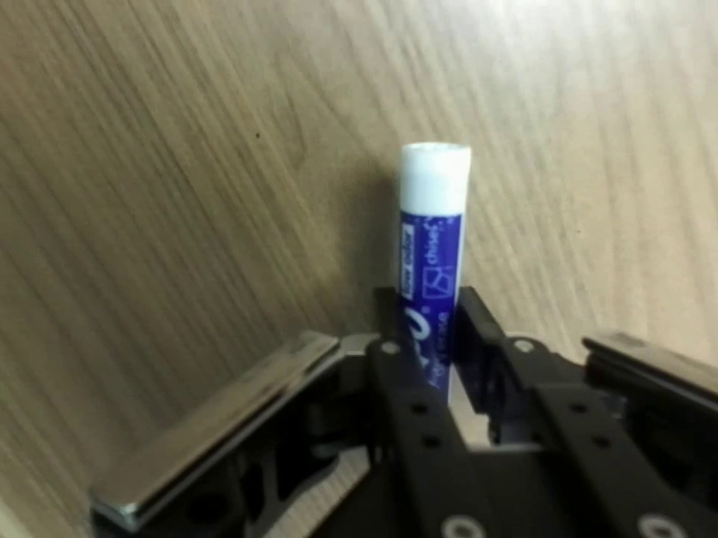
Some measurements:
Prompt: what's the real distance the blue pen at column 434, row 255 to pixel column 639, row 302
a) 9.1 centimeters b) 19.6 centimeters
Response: a) 9.1 centimeters

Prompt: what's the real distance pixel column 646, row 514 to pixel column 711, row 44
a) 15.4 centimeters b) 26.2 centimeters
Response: a) 15.4 centimeters

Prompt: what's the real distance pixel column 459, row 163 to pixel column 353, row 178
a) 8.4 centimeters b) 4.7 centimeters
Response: b) 4.7 centimeters

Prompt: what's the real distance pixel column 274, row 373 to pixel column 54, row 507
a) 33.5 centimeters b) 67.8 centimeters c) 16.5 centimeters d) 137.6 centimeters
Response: c) 16.5 centimeters

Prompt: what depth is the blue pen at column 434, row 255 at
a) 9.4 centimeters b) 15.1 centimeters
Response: b) 15.1 centimeters

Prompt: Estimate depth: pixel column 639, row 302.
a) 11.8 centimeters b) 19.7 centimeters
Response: b) 19.7 centimeters

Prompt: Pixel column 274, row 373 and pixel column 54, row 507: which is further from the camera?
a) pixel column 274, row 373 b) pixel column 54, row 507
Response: b) pixel column 54, row 507

